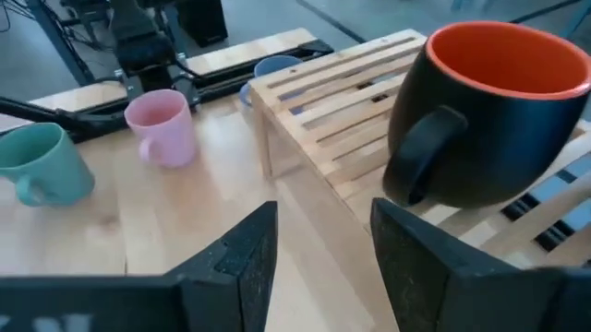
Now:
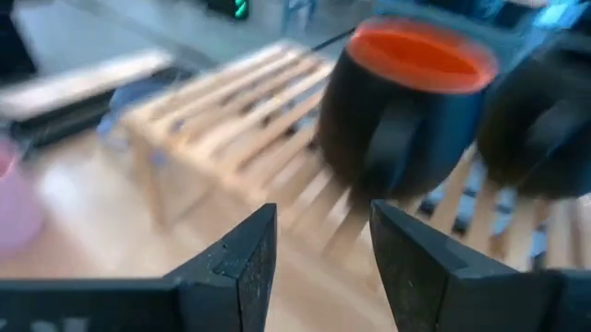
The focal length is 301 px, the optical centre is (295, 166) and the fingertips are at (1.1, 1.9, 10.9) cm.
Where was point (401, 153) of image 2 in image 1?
[427, 156]
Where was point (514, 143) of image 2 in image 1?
out of view
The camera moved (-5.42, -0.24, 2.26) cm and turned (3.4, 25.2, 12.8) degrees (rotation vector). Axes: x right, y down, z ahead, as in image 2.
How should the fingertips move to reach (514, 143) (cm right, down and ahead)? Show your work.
In image 1: out of view, so can't triangulate
Estimated depth ≈ 22.8 cm
Right of the camera ≈ 16.9 cm
Down from the camera ≈ -1.8 cm
From the fingertips = (right, down, depth) - fingertips = (16.9, -1.8, 22.8) - (1.1, 1.9, 10.9) = (15.8, -3.7, 11.9) cm
Would closing now pinch that exact spot? no
